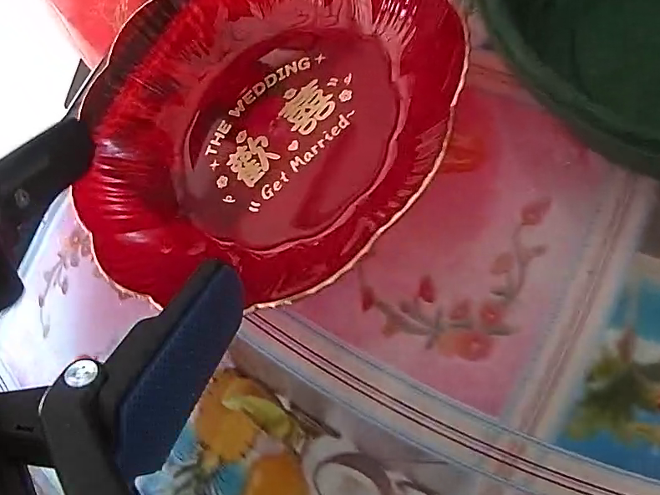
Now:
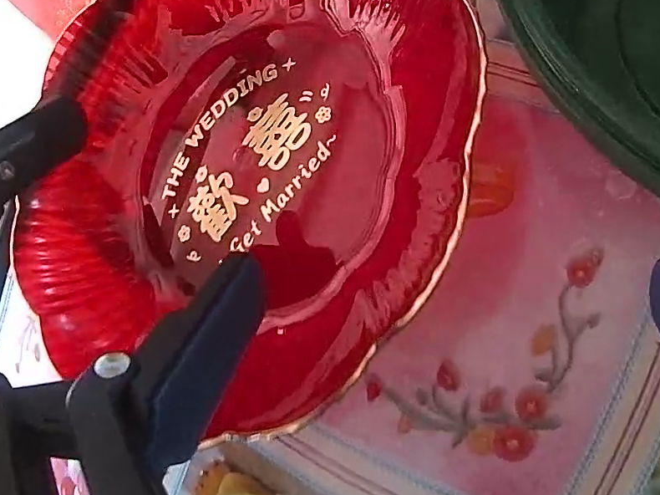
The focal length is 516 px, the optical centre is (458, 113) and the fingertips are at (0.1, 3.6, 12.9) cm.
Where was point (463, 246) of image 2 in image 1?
[437, 190]
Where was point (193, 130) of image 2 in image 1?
[236, 104]
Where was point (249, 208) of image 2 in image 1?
[280, 162]
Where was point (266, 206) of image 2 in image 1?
[295, 161]
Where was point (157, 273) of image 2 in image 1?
[196, 211]
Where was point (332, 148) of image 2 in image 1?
[351, 120]
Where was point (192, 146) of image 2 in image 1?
[234, 116]
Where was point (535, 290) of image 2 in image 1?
[496, 227]
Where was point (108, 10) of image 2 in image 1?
[170, 4]
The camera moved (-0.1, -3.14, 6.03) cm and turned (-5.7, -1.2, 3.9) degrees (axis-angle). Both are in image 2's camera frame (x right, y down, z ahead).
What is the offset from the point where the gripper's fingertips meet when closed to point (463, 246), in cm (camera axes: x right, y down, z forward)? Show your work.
In image 1: (437, 190)
Lens distortion: small
With the camera's turn undone = (437, 190) rotated by (5.7, 1.2, -3.9) degrees = (451, 139)
Disparity in y = 139 - 246 = -107 px
Pixels from centre = 139 - 113 = 26 px
Depth = (focal length * move down - pixels from centre * move ahead) / disparity = (516 * (-3.14) - 26 * 6.03) / (-107) = (-1620.24 - 156.78) / (-107) = -1777.02 / (-107) = 16.6 cm
Right of the camera = (x - centre x) * depth / focal length = (463 - 458) * 16.6 / 516 = 0.2 cm
Down from the camera = (y - centre y) * depth / focal length = (246 - 113) * 16.6 / 516 = 4.3 cm
From the fingertips = (right, down, depth) - fingertips = (0.2, 4.3, 16.6) - (0.1, 3.6, 12.9) = (0.1, 0.7, 3.7) cm
Between the fingers? no
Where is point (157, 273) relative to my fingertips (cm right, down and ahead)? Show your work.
In image 1: (196, 211)
Lens distortion: too large to triangulate
Depth ≈ 17.0 cm
Right of the camera ≈ -11.8 cm
Down from the camera ≈ 6.2 cm
From the fingertips = (right, down, depth) - fingertips = (-11.8, 6.2, 17.0) - (0.1, 3.6, 12.9) = (-11.9, 2.6, 4.1) cm
Between the fingers? no
